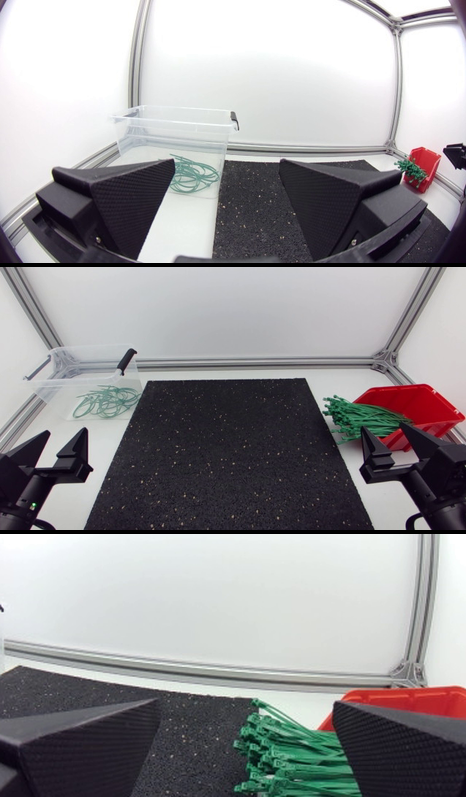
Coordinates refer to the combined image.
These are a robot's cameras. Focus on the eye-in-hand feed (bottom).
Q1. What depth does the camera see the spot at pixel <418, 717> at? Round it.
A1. Its depth is about 6 centimeters.

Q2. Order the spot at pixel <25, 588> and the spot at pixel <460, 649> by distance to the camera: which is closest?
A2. The spot at pixel <460, 649> is in front.

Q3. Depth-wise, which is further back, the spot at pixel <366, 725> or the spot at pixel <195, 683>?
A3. The spot at pixel <195, 683>, it's more distant.

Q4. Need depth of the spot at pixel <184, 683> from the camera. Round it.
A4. 62 centimeters.

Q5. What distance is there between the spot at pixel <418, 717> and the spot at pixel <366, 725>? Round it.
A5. 2 centimeters

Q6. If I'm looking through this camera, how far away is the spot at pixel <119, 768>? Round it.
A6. The depth is 8 centimeters.

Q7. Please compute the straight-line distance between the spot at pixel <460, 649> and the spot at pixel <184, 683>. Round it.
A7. About 59 centimeters, straight-line.

